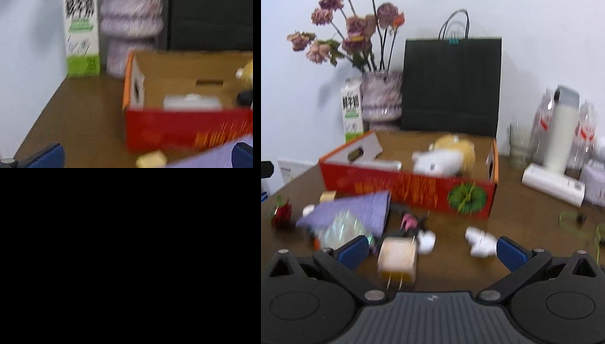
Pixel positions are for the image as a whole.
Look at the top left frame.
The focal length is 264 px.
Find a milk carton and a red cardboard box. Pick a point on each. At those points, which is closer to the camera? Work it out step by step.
Milk carton: pixel (80, 22), depth ≈ 53.2 cm
Red cardboard box: pixel (229, 126), depth ≈ 32.0 cm
Compare the depths: 32.0 < 53.2
Closer to the camera: red cardboard box
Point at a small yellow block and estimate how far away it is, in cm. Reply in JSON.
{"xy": [150, 160], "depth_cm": 31.0}
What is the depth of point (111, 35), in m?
0.526
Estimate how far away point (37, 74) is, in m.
0.697
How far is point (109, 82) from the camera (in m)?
0.551
